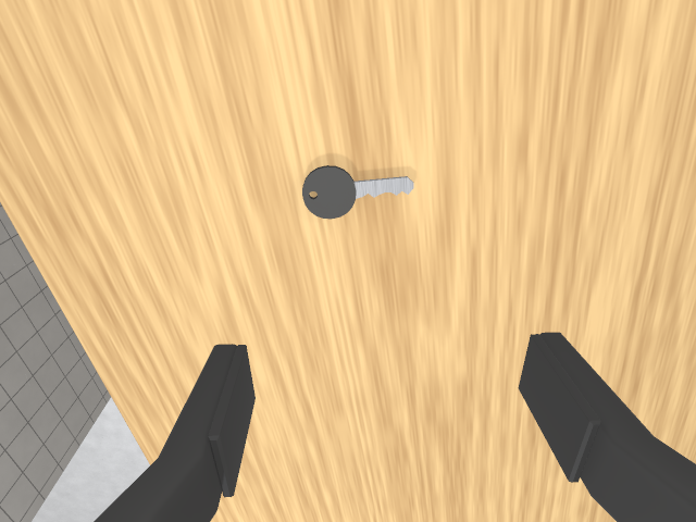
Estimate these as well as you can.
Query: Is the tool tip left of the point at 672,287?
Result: yes
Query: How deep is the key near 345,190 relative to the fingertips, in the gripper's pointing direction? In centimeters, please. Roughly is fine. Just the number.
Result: 12
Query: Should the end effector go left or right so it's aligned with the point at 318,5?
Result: left
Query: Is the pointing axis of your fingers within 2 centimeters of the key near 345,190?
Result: yes
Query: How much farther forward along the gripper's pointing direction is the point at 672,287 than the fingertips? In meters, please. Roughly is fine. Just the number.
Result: 0.12
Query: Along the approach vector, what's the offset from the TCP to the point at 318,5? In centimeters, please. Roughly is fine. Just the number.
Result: 12
